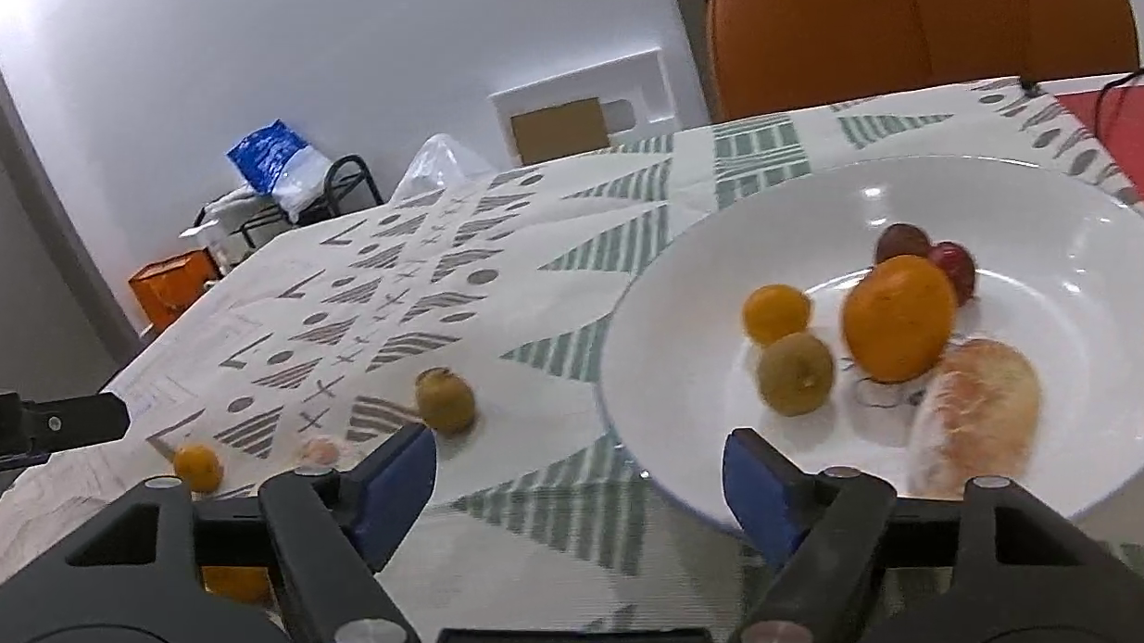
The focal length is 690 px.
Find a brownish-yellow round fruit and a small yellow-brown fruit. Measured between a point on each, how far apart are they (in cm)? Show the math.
Brownish-yellow round fruit: at (795, 370), depth ≈ 21.0 cm
Small yellow-brown fruit: at (197, 465), depth ≈ 28.7 cm
Difference in the image plane ≈ 25.8 cm
Depth difference = 28.7 − 21.0 = 7.7 cm
Distance = √(difference in the image plane² + depth difference²) = √(25.8² + 7.7²) = 26.9 cm
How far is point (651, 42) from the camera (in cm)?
157.9
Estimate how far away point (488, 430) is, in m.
0.27
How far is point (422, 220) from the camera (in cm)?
50.7
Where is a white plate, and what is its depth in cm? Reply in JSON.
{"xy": [1083, 285], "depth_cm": 19.5}
